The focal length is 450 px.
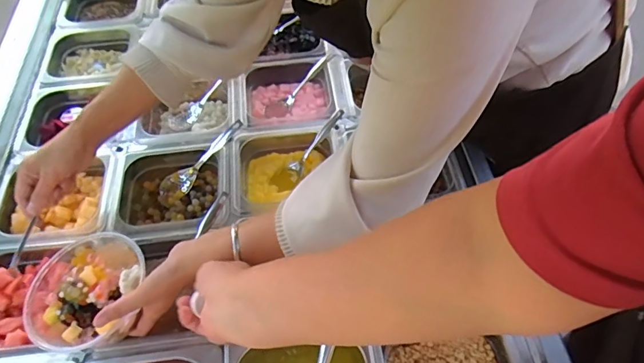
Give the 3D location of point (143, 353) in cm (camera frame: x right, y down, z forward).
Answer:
(-21.9, 21.2, 55.2)

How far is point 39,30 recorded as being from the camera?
888 mm

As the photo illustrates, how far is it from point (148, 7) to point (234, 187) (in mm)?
515

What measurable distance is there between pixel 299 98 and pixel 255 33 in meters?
0.246

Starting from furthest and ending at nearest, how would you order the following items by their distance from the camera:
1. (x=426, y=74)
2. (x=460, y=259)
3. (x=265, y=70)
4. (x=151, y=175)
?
1. (x=265, y=70)
2. (x=151, y=175)
3. (x=426, y=74)
4. (x=460, y=259)

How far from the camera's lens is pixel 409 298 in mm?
308

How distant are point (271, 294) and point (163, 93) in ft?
1.228

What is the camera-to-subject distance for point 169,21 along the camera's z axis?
0.594 m

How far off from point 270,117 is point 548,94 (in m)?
0.457

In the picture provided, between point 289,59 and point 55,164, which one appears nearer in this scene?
point 55,164

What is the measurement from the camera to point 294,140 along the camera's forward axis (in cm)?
75.5

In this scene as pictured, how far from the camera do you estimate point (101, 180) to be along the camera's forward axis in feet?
2.437

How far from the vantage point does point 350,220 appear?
447 millimetres

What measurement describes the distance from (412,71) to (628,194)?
0.193m

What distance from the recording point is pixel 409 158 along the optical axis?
41.6 centimetres

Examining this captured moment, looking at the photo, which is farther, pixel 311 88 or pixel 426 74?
pixel 311 88

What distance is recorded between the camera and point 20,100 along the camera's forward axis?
0.803m

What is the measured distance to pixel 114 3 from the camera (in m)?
1.004

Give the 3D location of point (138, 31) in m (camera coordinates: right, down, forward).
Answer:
(-0.368, -0.302, 0.901)

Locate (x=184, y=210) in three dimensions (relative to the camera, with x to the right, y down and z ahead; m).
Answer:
(-0.216, 0.046, 0.704)

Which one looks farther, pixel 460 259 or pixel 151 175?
pixel 151 175

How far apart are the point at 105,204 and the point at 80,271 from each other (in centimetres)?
15.3

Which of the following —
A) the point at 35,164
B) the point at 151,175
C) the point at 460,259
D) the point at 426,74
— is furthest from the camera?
the point at 151,175
